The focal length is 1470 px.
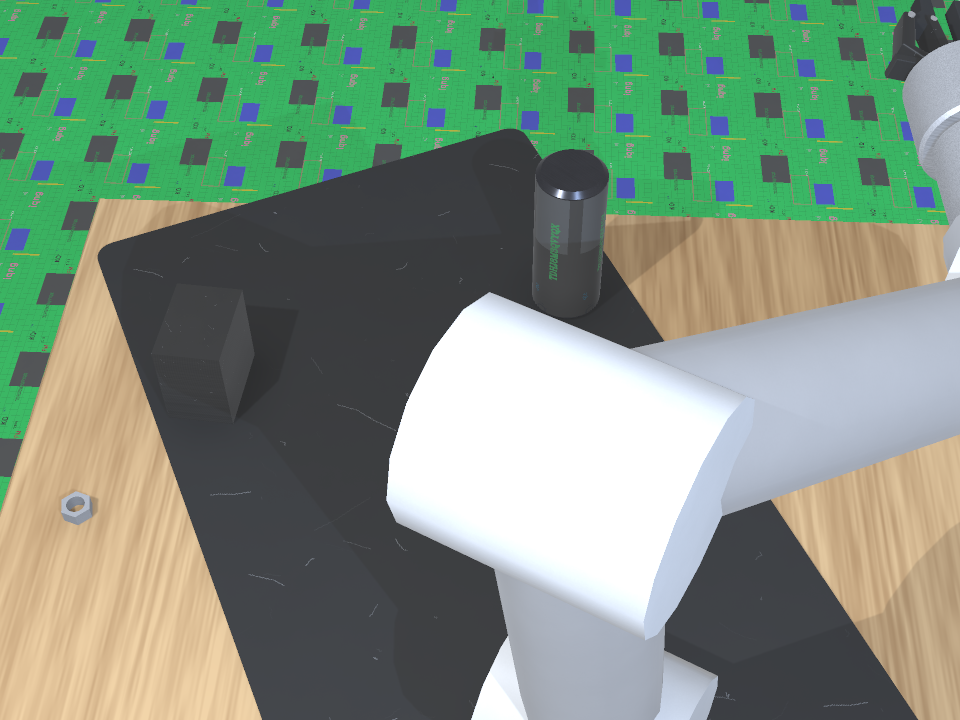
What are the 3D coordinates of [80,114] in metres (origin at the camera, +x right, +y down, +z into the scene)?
(-0.711, -0.437, 2.627)

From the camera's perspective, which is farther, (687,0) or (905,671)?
(687,0)

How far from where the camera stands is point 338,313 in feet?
3.78

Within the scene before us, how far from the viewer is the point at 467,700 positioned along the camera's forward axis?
3.075ft

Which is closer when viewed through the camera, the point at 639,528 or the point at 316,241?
the point at 639,528

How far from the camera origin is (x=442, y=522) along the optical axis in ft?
1.76

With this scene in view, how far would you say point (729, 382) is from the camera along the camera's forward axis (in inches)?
22.42

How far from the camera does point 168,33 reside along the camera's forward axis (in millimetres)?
2775

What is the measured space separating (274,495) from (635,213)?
150.8 centimetres

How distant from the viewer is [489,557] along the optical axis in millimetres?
542

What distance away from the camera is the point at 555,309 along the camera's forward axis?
1135 mm

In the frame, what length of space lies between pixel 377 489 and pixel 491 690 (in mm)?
285

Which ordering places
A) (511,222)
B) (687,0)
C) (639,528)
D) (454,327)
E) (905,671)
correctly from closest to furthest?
(639,528) → (454,327) → (905,671) → (511,222) → (687,0)

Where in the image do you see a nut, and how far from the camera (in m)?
(73, 502), 1.035 m

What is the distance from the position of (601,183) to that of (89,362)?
41.1 cm

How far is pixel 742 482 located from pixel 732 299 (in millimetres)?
604

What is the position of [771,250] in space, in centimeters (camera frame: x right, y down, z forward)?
(23.6, -8.9, 119.5)

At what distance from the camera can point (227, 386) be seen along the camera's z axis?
1056mm
